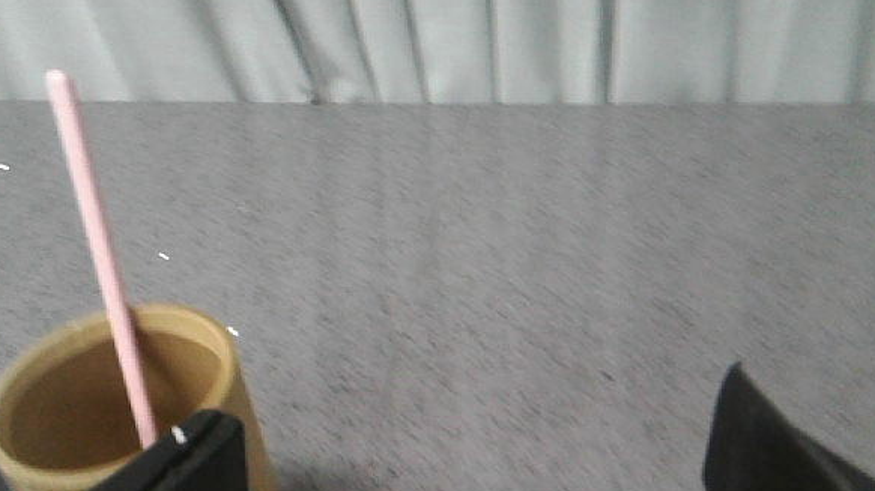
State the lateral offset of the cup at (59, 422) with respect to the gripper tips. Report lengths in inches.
5.9 inches to the left
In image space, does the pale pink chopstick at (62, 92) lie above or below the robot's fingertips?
above
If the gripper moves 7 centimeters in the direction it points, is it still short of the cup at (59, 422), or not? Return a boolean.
true
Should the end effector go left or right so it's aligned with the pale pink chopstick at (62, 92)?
left
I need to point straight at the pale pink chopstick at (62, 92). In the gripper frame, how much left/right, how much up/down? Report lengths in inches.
5.7 inches to the left / 1.2 inches up
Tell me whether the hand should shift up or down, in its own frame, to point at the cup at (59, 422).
down
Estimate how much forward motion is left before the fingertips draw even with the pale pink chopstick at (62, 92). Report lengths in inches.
6.7 inches
